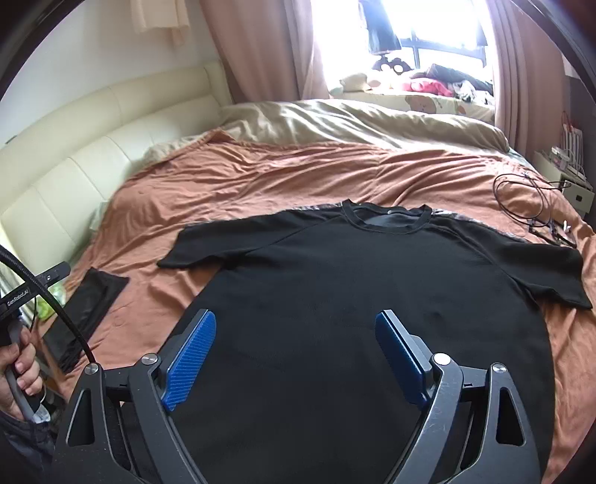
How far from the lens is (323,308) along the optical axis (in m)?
0.344

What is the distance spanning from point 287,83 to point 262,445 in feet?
5.113

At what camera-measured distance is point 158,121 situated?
0.919 m

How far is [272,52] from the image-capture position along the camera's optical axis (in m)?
1.043

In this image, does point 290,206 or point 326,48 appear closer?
point 290,206

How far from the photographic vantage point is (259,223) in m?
0.534

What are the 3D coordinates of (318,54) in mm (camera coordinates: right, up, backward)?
(137, 1069, -950)

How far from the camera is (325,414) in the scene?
21.3 centimetres

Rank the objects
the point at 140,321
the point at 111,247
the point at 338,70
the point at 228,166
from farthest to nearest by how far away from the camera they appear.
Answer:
the point at 338,70
the point at 228,166
the point at 111,247
the point at 140,321

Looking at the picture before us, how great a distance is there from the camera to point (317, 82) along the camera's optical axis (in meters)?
1.084

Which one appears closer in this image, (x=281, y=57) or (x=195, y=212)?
(x=195, y=212)

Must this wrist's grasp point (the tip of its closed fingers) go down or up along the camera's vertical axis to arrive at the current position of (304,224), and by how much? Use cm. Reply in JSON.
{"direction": "up", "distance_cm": 9.4}

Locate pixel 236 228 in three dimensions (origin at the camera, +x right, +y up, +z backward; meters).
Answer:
(-0.133, 0.052, -0.538)

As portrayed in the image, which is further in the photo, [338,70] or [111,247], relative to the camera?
[338,70]

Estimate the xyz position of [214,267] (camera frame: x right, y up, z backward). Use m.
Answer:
(-0.154, -0.034, -0.441)

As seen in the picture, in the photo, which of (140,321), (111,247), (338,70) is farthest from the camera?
(338,70)

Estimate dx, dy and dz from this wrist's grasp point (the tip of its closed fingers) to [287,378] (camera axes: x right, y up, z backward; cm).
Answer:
(-0.8, -12.0, -13.1)

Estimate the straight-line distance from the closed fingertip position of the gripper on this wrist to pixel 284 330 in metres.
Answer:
0.207

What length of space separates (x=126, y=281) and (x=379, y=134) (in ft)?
3.261

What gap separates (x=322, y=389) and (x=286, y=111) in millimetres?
1125

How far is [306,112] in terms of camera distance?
3.189 feet

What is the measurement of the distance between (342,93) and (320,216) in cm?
112.1

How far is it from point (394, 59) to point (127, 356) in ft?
6.996

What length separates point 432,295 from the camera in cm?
31.7

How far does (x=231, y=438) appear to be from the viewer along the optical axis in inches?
7.83

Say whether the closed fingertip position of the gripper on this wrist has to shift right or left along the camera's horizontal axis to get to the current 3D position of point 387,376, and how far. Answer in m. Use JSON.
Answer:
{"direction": "right", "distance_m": 0.111}

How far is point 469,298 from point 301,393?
285 mm
